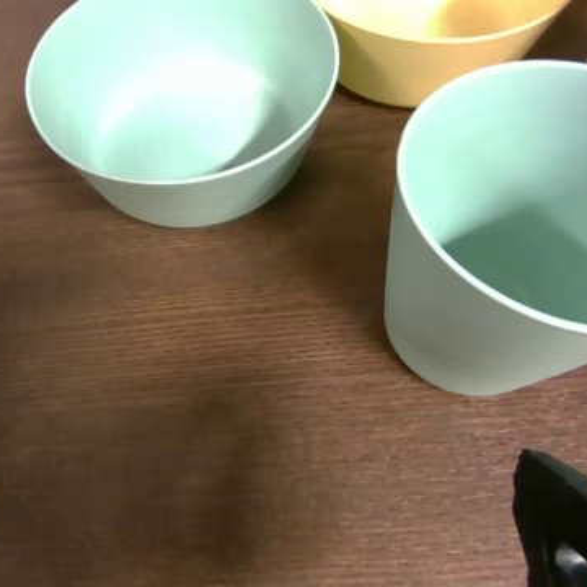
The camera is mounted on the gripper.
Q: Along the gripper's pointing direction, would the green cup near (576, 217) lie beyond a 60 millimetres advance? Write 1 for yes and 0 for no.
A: 1
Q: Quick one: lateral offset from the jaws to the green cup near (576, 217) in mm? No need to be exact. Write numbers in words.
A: Right one hundred five millimetres
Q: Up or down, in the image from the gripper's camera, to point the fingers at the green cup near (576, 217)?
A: Up
